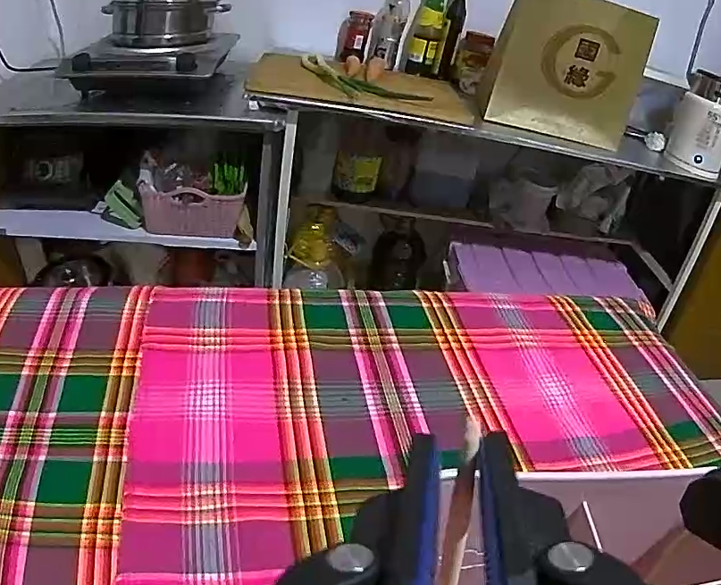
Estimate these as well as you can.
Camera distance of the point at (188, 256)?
126.4 centimeters
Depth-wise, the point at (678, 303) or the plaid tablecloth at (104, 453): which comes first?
the plaid tablecloth at (104, 453)
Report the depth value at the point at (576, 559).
7.0 centimeters
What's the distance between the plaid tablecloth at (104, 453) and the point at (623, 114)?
107.5 centimeters
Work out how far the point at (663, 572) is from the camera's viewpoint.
20.4 centimeters
